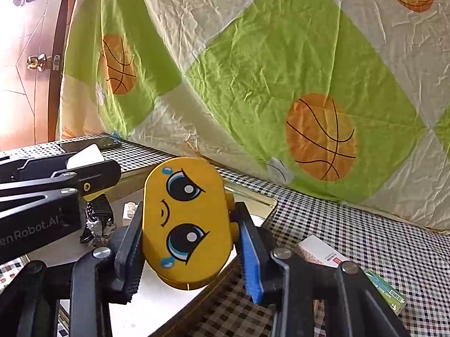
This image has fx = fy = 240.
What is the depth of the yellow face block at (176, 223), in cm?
10.2
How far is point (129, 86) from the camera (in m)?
0.571
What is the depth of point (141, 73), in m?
0.547
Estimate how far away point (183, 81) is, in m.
0.518
